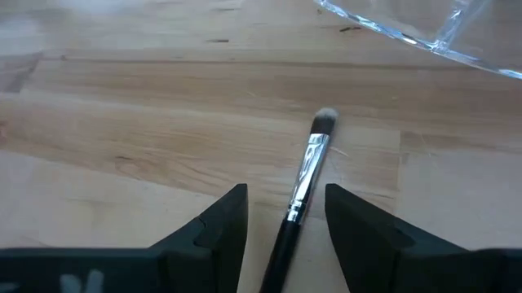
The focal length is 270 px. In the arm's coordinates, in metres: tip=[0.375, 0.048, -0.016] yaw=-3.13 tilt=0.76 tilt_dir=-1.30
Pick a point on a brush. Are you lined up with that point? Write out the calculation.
Brush: pixel (325, 118)
Spot straight below the gripper: (287, 193)
Error right in the picture ≈ 0.018 m
Error up in the picture ≈ 0.030 m
Picture right, in the arm's axes = (cos(yaw), sin(yaw)) = (cos(-3.13), sin(-3.13)) = (-1.000, -0.012)
Picture up, in the arm's axes = (-sin(yaw), cos(yaw)) = (0.012, -1.000)
Move = error right × picture right + error up × picture up = 0.018 × (-1.000, -0.012) + 0.030 × (0.012, -1.000) = (-0.018, -0.030) m
Goal = tip + move = (0.375, 0.048) + (-0.018, -0.030) = (0.357, 0.018) m
Length of the move = √((-0.018)² + (-0.030)²) = 0.035 m
Lined up (within 0.02 m)? 0.035 ≥ 0.02, so no
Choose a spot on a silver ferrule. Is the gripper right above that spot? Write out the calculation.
Silver ferrule: pixel (318, 139)
Spot straight below the gripper: (287, 193)
Error right in the picture ≈ 0.015 m
Error up in the picture ≈ 0.021 m
Picture right, in the arm's axes = (cos(yaw), sin(yaw)) = (cos(-3.13), sin(-3.13)) = (-1.000, -0.012)
Picture up, in the arm's axes = (-sin(yaw), cos(yaw)) = (0.012, -1.000)
Move = error right × picture right + error up × picture up = 0.015 × (-1.000, -0.012) + 0.021 × (0.012, -1.000) = (-0.015, -0.021) m
Goal = tip + move = (0.375, 0.048) + (-0.015, -0.021) = (0.360, 0.027) m
Length of the move = √((-0.015)² + (-0.021)²) = 0.026 m
Lined up (within 0.02 m)? 0.026 ≥ 0.02, so no
